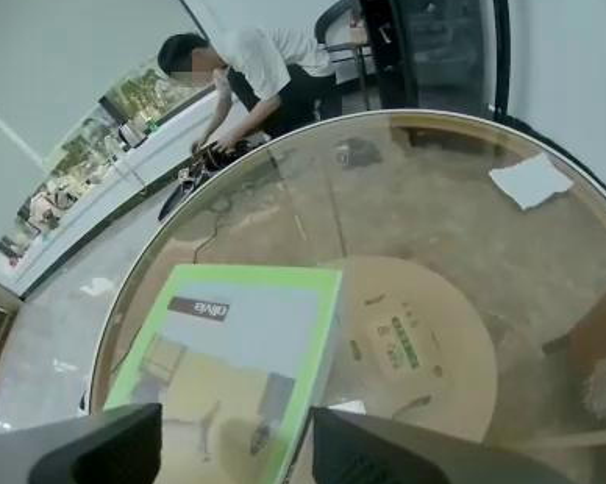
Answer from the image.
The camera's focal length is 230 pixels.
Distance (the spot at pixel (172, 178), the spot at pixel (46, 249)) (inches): 65
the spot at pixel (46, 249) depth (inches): 62
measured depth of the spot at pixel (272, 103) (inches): 42
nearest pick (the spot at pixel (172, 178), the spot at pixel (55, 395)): spot at pixel (55, 395)
